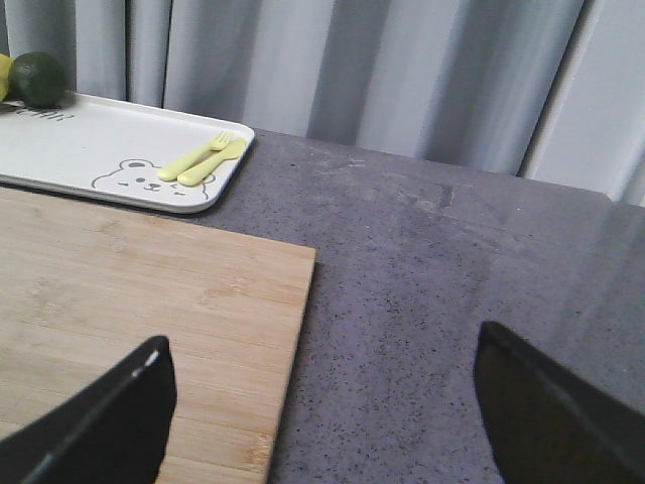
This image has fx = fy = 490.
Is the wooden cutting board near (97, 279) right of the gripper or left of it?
left
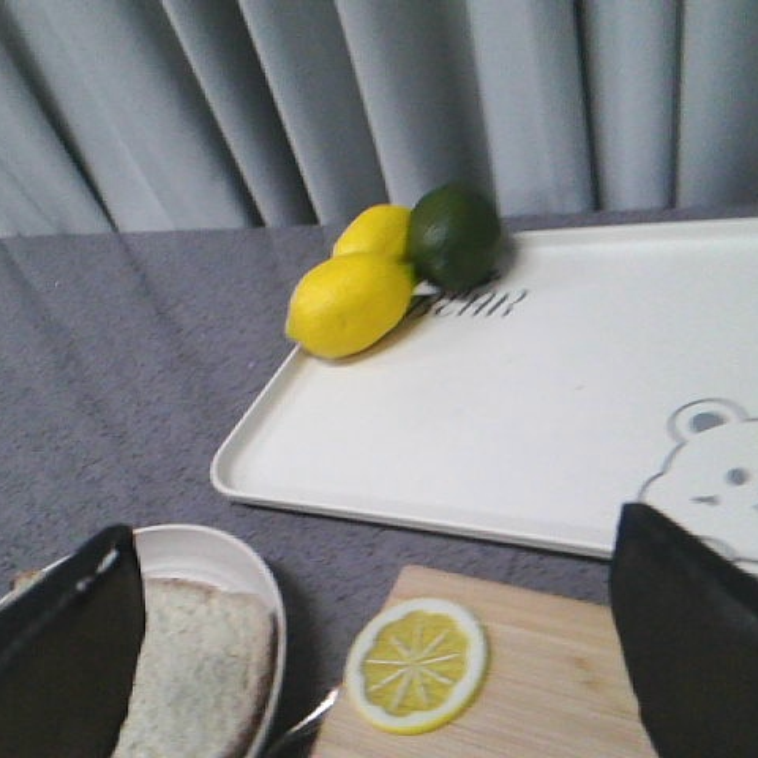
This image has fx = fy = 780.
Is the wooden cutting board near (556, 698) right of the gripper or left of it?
right
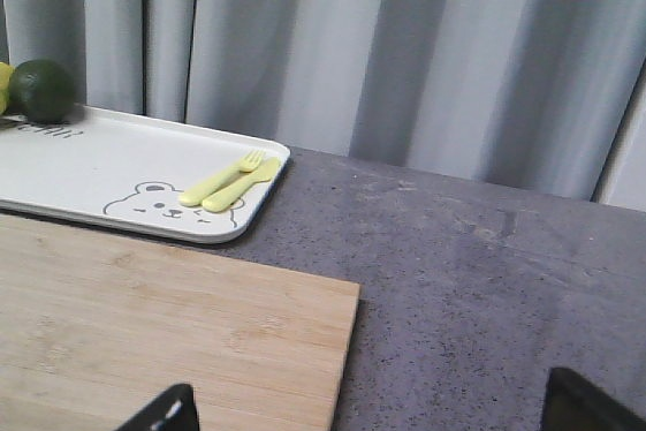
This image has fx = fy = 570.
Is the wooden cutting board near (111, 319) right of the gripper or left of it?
left
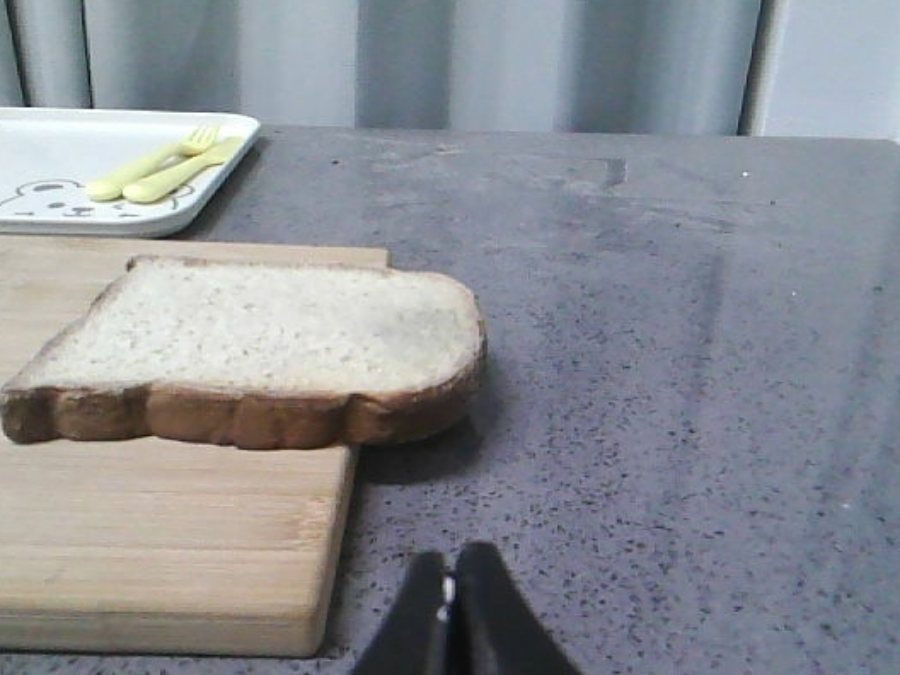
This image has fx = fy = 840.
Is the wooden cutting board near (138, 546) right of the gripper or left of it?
left
